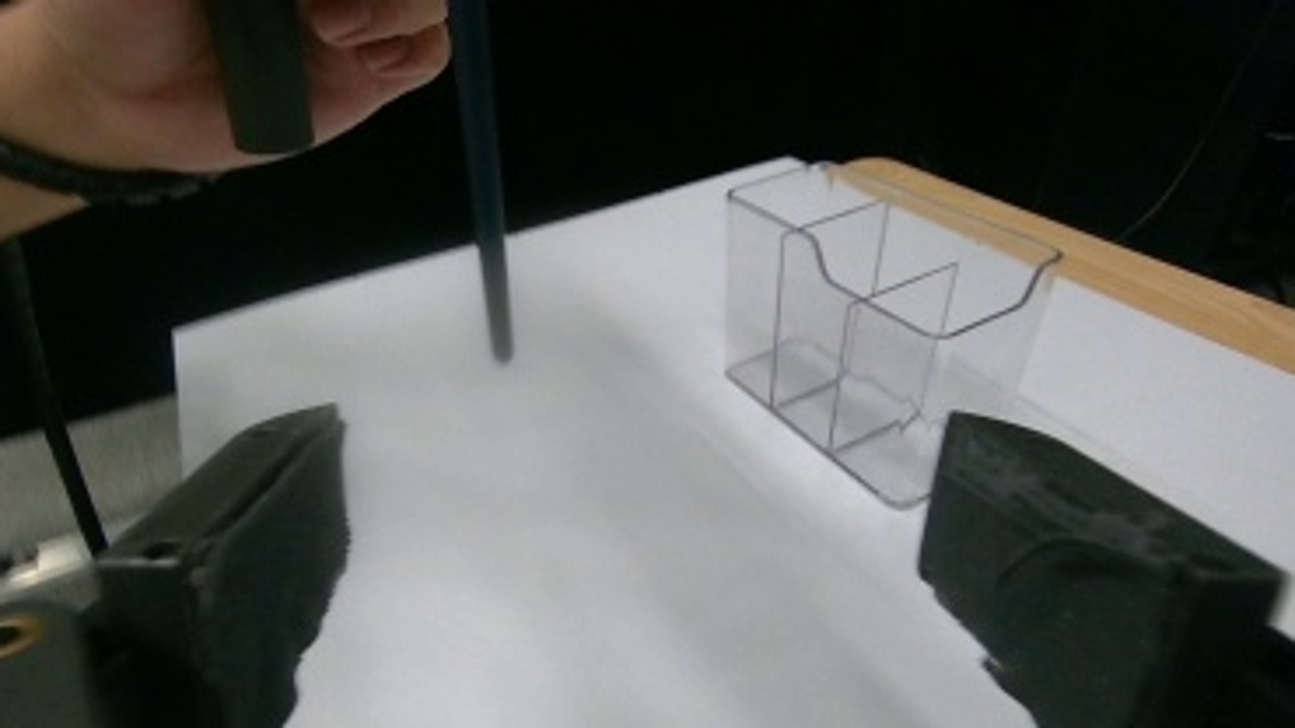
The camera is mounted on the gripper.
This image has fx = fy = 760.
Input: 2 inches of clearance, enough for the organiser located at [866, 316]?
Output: no
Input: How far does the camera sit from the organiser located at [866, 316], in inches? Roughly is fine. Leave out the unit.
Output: 11
